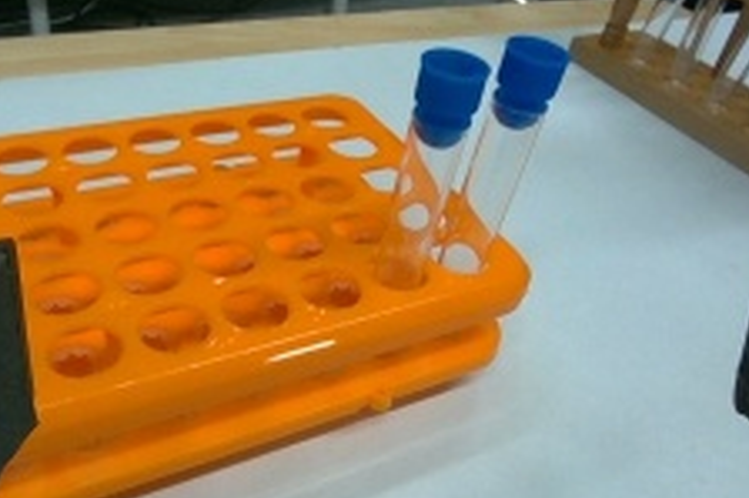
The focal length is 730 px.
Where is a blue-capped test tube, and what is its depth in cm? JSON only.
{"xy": [453, 71], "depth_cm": 16.5}
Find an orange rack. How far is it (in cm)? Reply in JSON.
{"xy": [222, 335], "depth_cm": 18.3}
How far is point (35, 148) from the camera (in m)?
0.24
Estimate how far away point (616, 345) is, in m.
0.27
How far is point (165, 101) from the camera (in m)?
0.38
